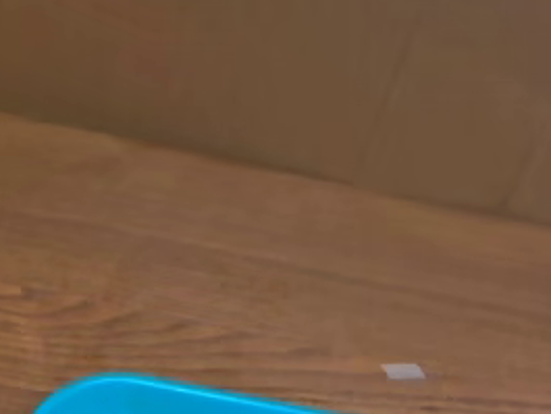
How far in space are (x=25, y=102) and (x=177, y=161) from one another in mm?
156

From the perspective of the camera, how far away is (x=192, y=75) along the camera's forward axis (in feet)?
1.95

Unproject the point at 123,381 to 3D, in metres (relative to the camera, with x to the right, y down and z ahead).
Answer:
(-0.072, 0.083, 0.310)

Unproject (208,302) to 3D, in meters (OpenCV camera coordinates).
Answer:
(-0.043, 0.060, 0.421)

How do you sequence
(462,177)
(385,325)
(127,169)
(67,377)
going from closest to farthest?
1. (67,377)
2. (385,325)
3. (127,169)
4. (462,177)

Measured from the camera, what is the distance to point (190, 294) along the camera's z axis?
42.2cm

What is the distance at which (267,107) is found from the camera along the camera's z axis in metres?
0.61

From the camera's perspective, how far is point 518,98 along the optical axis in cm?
62.2

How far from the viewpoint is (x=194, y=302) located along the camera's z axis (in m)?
0.42

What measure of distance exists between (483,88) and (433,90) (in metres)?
0.04

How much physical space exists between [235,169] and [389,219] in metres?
0.14

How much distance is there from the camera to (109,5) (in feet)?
1.85

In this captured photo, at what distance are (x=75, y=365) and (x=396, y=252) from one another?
11.65 inches

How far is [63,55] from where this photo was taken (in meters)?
0.58

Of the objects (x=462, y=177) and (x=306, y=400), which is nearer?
(x=306, y=400)

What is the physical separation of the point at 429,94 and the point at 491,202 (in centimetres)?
13.0

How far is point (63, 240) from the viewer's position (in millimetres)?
436

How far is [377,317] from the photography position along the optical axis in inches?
18.21

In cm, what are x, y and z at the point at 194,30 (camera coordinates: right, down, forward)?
(-7.0, -14.9, 57.5)

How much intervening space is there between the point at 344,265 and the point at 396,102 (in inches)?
6.95

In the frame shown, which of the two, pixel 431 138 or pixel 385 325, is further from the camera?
pixel 431 138

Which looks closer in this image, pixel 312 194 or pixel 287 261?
pixel 287 261

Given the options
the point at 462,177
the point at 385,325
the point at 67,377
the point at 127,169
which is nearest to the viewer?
the point at 67,377
